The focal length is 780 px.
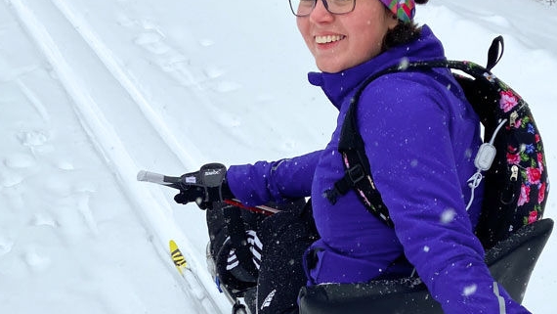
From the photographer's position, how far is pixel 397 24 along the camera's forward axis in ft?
6.44

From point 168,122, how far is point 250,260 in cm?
204

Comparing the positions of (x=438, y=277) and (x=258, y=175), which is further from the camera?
(x=258, y=175)

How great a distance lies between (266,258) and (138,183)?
1.74 metres

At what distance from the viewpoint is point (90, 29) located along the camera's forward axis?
586 cm

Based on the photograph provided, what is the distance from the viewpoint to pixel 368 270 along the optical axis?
1.91 meters

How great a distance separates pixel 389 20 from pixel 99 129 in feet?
9.18

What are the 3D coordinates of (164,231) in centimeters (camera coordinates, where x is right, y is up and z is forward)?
(-52, -34, 362)

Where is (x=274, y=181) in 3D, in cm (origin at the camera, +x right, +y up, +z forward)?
(-1, -8, 264)

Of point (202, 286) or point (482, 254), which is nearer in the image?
point (482, 254)

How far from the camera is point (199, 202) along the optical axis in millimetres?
2738

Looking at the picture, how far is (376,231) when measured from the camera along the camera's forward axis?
185 cm

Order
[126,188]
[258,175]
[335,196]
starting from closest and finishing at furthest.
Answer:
[335,196] → [258,175] → [126,188]

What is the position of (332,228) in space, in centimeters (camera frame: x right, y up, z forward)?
(13, -18, 192)

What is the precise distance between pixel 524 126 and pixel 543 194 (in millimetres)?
181

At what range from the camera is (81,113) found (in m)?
4.62

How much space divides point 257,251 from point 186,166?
155 centimetres

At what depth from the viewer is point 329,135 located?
14.3ft

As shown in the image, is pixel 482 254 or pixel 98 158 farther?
pixel 98 158

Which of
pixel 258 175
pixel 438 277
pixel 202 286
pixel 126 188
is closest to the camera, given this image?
pixel 438 277

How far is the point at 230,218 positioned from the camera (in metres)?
2.74

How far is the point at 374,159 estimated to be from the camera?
1.63 m

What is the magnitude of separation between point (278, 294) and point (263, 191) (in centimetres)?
49
